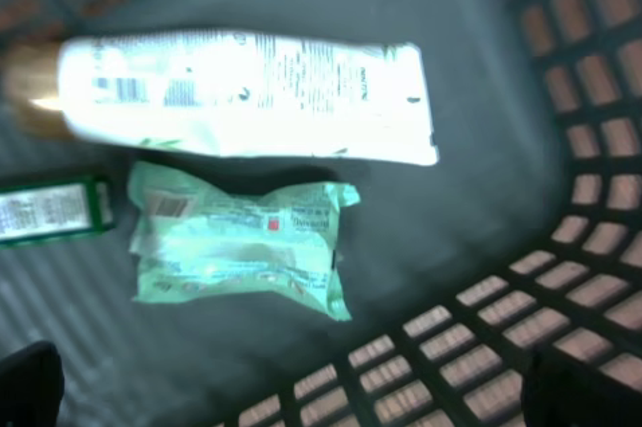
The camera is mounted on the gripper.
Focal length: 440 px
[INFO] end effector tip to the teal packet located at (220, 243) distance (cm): 13.2
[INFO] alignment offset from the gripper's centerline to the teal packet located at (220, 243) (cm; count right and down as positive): (-3.3, 4.0)
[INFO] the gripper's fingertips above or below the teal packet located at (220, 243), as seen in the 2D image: below
